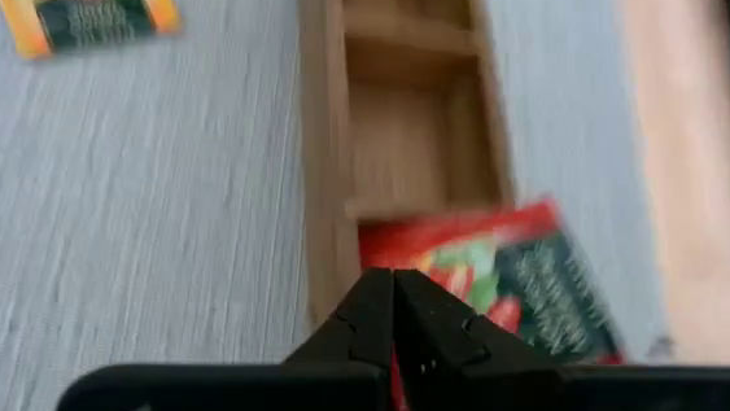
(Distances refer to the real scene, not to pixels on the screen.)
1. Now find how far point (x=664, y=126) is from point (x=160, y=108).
32.1 centimetres.
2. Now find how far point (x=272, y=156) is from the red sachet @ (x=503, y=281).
11.4 centimetres.
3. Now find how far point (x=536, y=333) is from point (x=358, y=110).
12.8 centimetres.
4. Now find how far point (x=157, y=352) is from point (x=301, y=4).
17.3 centimetres.
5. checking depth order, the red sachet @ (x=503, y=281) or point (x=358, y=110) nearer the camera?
The red sachet @ (x=503, y=281).
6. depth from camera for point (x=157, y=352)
15.8 centimetres.
